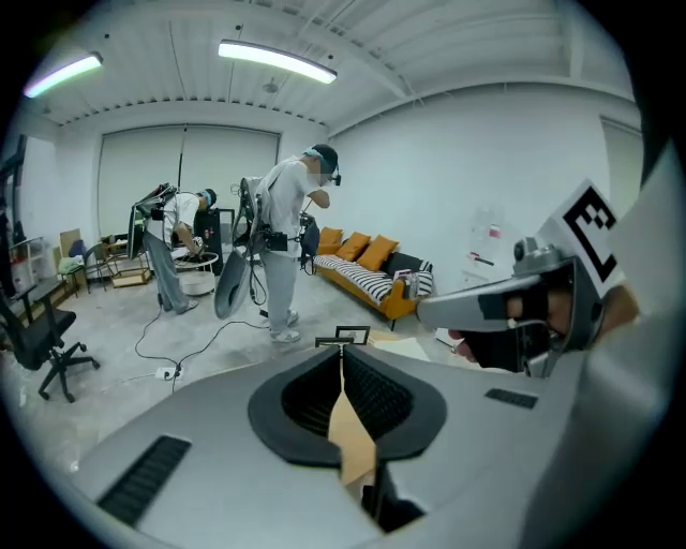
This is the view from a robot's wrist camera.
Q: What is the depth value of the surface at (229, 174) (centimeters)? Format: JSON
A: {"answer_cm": 219.9}
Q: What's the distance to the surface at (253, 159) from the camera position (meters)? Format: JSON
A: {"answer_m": 2.331}
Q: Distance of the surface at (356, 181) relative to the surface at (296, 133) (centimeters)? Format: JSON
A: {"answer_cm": 152.6}
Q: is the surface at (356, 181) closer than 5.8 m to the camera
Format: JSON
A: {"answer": true}
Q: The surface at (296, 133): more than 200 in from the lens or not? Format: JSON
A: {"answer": false}
